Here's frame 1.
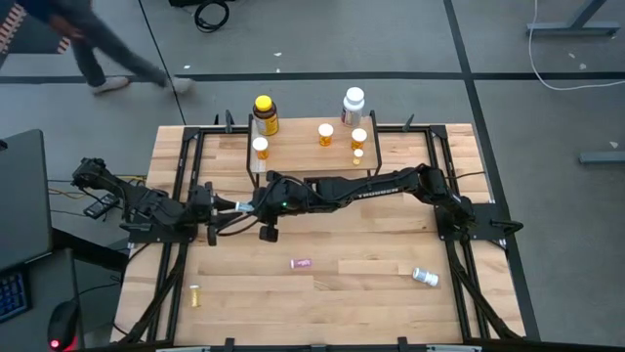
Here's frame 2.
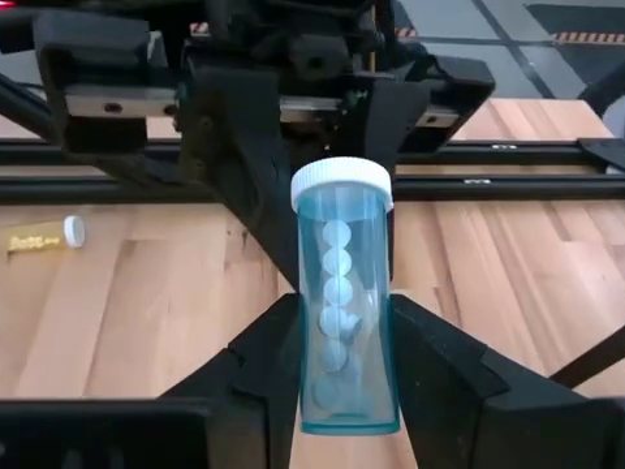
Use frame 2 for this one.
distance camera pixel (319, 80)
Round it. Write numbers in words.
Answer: seventeen centimetres
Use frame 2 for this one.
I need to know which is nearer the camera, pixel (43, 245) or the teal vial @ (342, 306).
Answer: the teal vial @ (342, 306)
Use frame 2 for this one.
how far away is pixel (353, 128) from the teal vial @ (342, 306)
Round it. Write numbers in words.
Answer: ten centimetres
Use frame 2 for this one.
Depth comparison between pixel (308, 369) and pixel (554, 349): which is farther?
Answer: pixel (554, 349)
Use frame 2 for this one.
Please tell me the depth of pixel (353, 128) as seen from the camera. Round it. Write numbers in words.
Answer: seventeen centimetres
